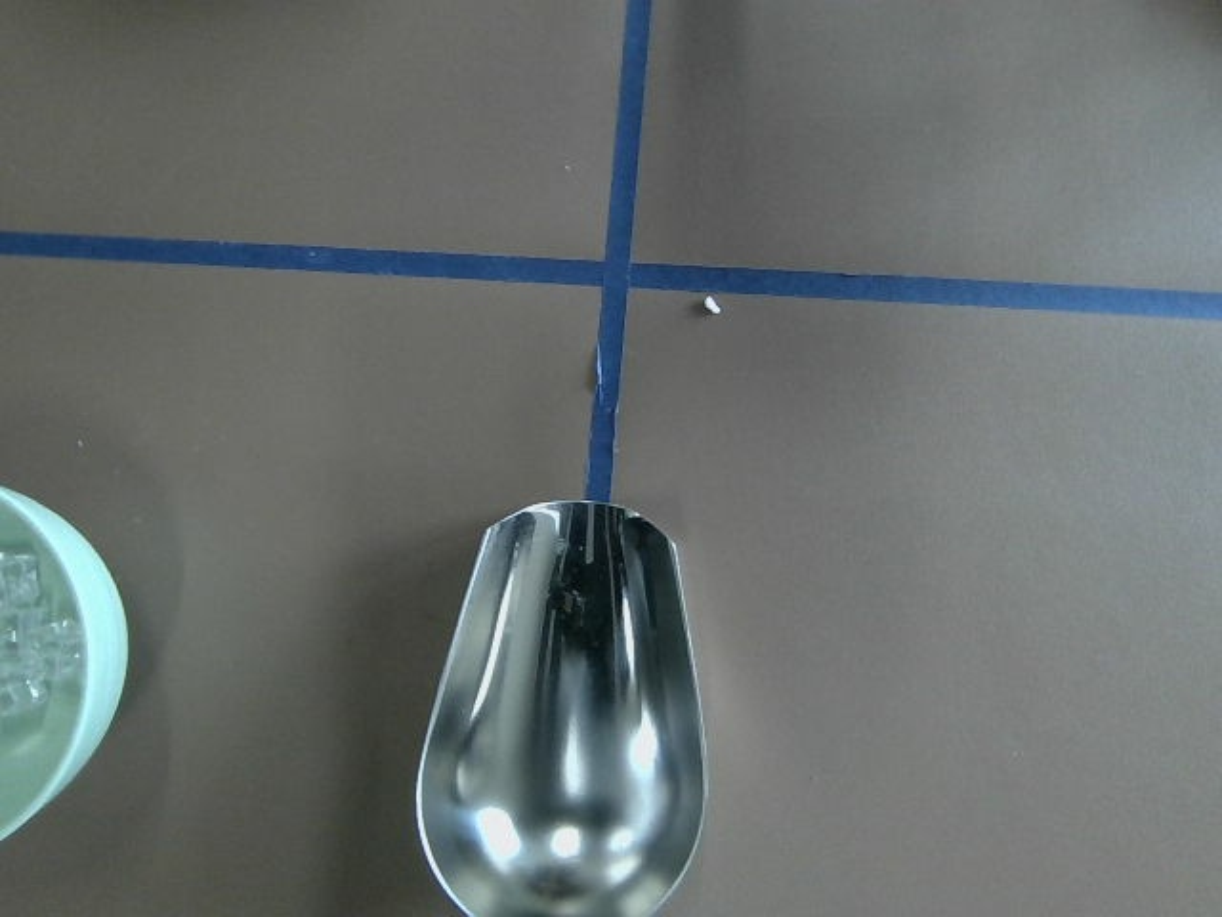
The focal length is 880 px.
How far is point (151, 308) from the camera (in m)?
0.361
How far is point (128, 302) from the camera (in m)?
0.362
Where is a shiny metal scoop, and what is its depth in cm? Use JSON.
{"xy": [562, 765], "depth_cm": 30.8}
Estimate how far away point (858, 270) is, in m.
0.339
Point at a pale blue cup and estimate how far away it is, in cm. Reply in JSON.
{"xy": [48, 740], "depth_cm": 34.7}
